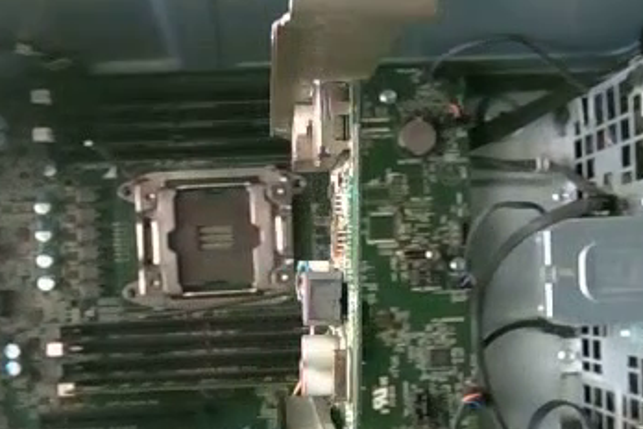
**Question:** Keeping the processor socket visible while masking the silver bracket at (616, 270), from which side of the image should a card slide in: left or right?
**Answer:** Right

**Question:** If the processor socket tows the silver bracket behind it, which way is the pair heading in the image, right or left?
**Answer:** Left

